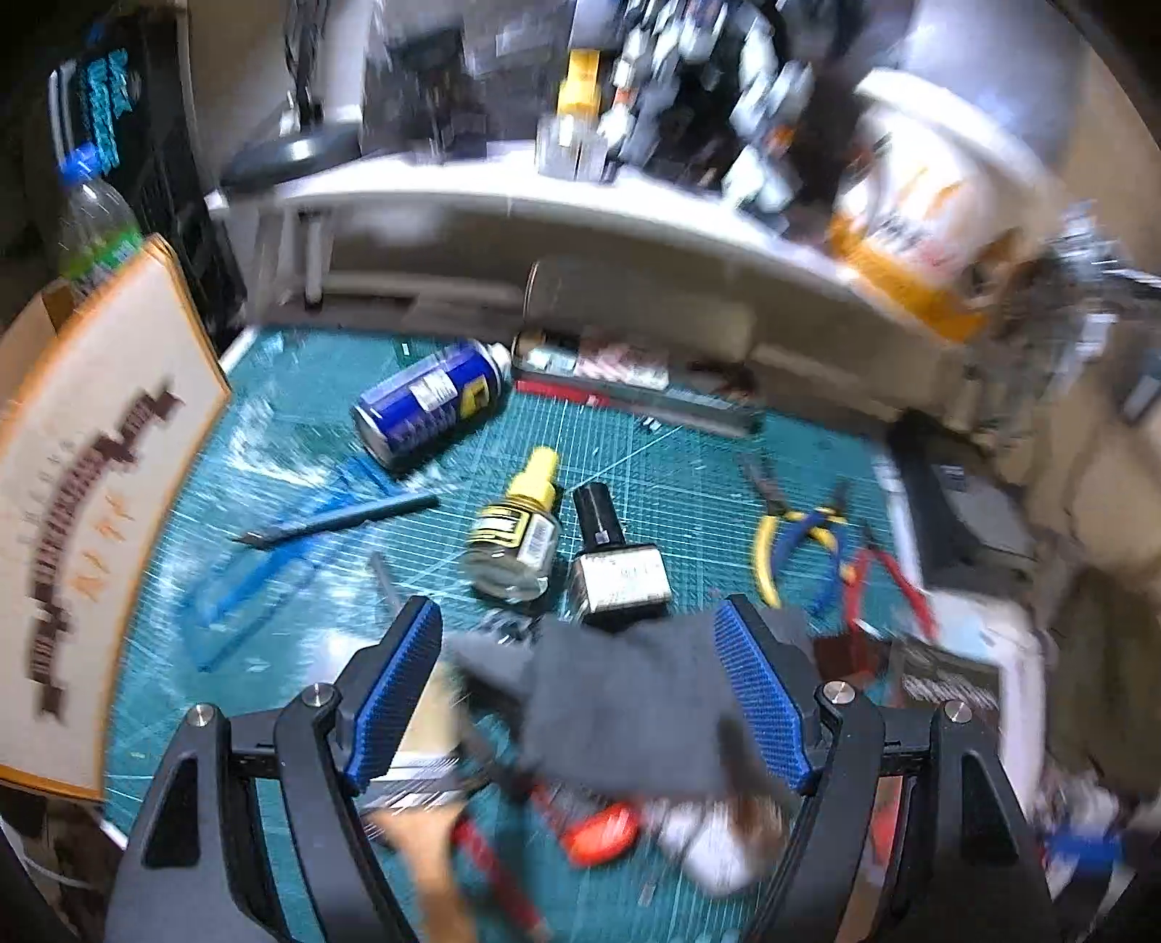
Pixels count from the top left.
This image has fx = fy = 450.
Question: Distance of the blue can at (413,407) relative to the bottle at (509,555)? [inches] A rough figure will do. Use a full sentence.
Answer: The blue can at (413,407) lies at a distance from the bottle at (509,555) of about 4 inches.

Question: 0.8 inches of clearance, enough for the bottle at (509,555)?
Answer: No

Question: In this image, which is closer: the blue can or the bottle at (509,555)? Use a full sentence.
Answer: The blue can and the bottle at (509,555) differ in depth, and the closer of them is the bottle.

